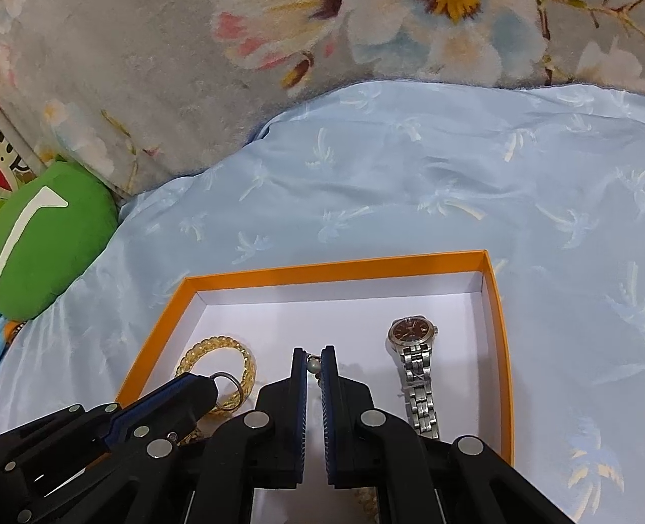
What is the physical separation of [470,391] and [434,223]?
128 millimetres

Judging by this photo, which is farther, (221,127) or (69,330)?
(221,127)

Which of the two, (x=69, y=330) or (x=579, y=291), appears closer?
(x=579, y=291)

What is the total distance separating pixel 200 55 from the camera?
29.8cm

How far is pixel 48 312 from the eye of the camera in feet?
1.216

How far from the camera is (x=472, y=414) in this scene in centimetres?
11.7

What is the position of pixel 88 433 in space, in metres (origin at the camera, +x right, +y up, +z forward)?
(-0.101, -0.073, 0.091)

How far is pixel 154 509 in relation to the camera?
4.2cm

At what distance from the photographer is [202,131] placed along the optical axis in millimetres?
394

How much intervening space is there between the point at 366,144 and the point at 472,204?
0.113 m

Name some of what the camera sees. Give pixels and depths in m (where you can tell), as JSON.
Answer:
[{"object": "steel watch", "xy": [414, 376], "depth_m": 0.135}, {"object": "gold chain-link bangle", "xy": [249, 368]}]

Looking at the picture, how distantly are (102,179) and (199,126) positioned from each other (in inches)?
9.89

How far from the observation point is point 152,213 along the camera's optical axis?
394 mm

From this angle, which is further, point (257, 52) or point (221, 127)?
point (221, 127)

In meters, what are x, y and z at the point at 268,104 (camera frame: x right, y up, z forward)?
(-0.067, 0.202, 0.358)

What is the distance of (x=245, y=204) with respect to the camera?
0.318m

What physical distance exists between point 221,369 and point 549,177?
10.85 inches
